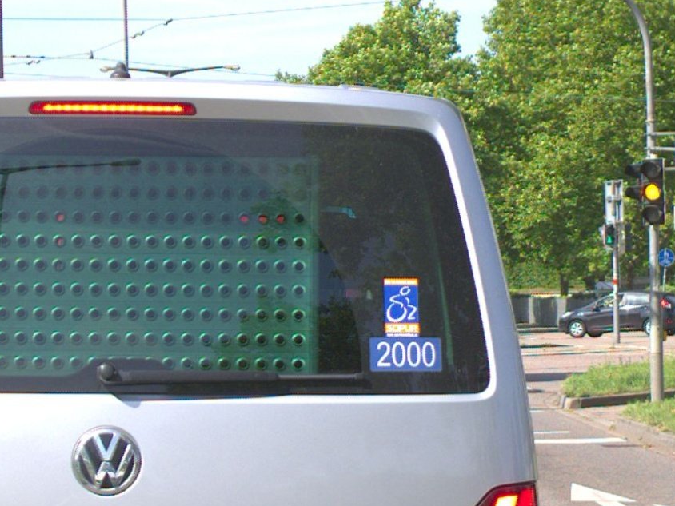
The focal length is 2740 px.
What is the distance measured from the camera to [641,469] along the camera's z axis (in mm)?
24136

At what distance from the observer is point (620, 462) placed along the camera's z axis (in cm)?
2523

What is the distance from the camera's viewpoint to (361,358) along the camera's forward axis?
5.46 metres

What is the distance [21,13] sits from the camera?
1244 inches
